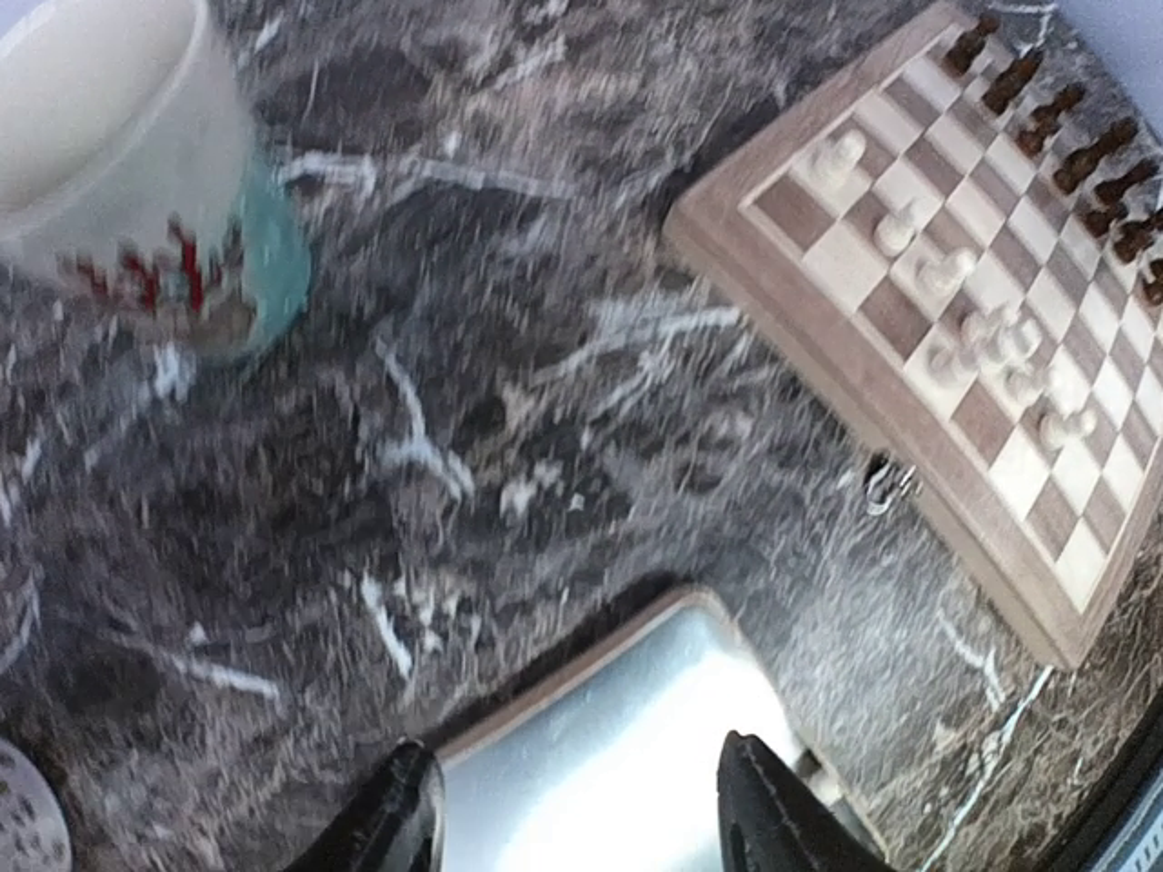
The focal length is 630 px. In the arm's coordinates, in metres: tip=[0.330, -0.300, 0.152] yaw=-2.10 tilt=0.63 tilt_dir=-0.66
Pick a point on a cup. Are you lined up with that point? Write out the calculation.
Cup: at (142, 204)
Where the gripper would land if lowered vertically: (543, 657)
Gap right in the image ≈ -0.103 m
Gap up in the image ≈ 0.115 m
Image right, in the arm's axes = (cos(yaw), sin(yaw)) = (cos(-2.10), sin(-2.10)) = (-0.505, -0.863)
Image up, in the arm's axes = (-sin(yaw), cos(yaw)) = (0.863, -0.505)
Move = gap right × image right + gap up × image up = -0.103 × (-0.505, -0.863) + 0.115 × (0.863, -0.505) = (0.151, 0.031) m
Goal = tip + move = (0.330, -0.300) + (0.151, 0.031) = (0.481, -0.269) m
Distance to move = √(0.151² + 0.031²) = 0.154 m
Lined up (within 0.02 m)? 0.154 ≥ 0.02, so no
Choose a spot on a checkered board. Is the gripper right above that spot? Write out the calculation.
Checkered board: at (1047, 522)
Where the gripper would land if lowered vertically: (543, 657)
Gap right in the image ≈ 0.227 m
Gap up in the image ≈ 0.040 m
Image right, in the arm's axes = (cos(yaw), sin(yaw)) = (cos(-2.10), sin(-2.10)) = (-0.505, -0.863)
Image up, in the arm's axes = (-sin(yaw), cos(yaw)) = (0.863, -0.505)
Move = gap right × image right + gap up × image up = 0.227 × (-0.505, -0.863) + 0.040 × (0.863, -0.505) = (-0.080, -0.216) m
Goal = tip + move = (0.330, -0.300) + (-0.080, -0.216) = (0.250, -0.516) m
Distance to move = √((-0.080)² + (-0.216)²) = 0.230 m
Lined up (within 0.02 m)? 0.230 ≥ 0.02, so no
